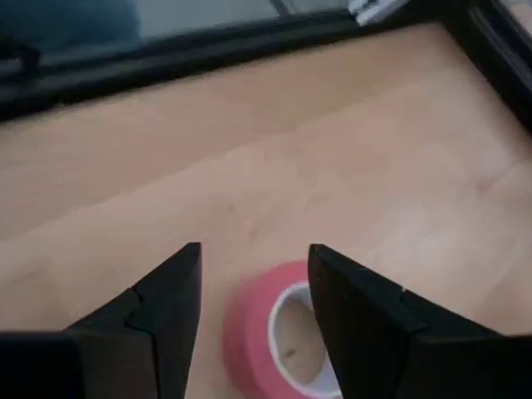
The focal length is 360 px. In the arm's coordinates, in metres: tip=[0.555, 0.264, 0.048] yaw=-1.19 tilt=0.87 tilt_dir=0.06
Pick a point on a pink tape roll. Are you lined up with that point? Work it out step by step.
Pink tape roll: pixel (262, 378)
Spot straight below the gripper: (204, 293)
Gap right in the picture ~ 0.015 m
Gap up in the picture ~ -0.033 m
Picture right, in the arm's axes = (cos(yaw), sin(yaw)) = (cos(-1.19), sin(-1.19)) = (0.372, -0.928)
Picture up, in the arm's axes = (-sin(yaw), cos(yaw)) = (0.928, 0.372)
Move = gap right * picture right + gap up * picture up = 0.015 * (0.372, -0.928) + (-0.033) * (0.928, 0.372) = (-0.025, -0.026) m
New position = tip + move = (0.555, 0.264) + (-0.025, -0.026) = (0.530, 0.238) m
Distance to move = sqrt((-0.025)**2 + (-0.026)**2) = 0.036 m
Lined up (within 0.02 m)? 0.036 >= 0.02, so no
